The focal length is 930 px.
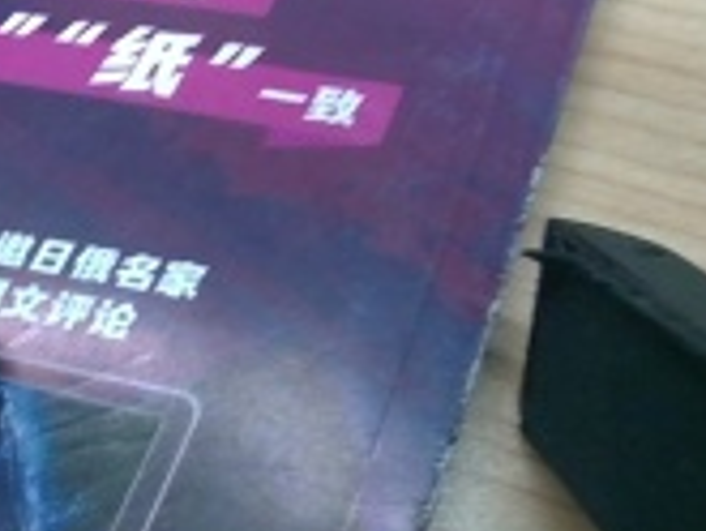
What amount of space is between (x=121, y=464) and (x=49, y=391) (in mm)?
12

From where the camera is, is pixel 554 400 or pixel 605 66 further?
pixel 605 66

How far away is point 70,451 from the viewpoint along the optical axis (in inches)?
3.87

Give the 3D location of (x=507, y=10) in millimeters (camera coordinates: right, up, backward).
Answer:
(20, 34, -131)

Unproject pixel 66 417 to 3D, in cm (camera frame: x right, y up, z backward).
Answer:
(-3.2, -1.7, -10.0)

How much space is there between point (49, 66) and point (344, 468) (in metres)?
0.067

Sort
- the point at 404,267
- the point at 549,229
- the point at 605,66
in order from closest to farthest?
the point at 549,229 < the point at 404,267 < the point at 605,66

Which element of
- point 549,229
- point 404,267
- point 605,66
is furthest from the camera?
point 605,66

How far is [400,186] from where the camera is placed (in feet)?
0.383

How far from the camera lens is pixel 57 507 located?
0.095m

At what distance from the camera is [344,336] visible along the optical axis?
0.107 meters

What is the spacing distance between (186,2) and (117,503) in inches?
2.78

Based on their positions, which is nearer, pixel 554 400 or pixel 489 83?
pixel 554 400

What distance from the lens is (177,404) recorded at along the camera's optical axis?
102 millimetres

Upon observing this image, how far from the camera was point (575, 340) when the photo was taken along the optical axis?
87mm

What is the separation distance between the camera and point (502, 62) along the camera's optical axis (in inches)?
4.99

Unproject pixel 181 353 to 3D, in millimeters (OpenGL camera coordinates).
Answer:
(-19, -10, -105)

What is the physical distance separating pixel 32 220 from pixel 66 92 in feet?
0.067

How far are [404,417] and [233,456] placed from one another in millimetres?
19

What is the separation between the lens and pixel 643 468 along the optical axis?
0.080 meters

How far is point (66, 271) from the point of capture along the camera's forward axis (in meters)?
0.108

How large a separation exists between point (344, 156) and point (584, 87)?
3.7cm

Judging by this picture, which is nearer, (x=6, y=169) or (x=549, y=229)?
(x=549, y=229)
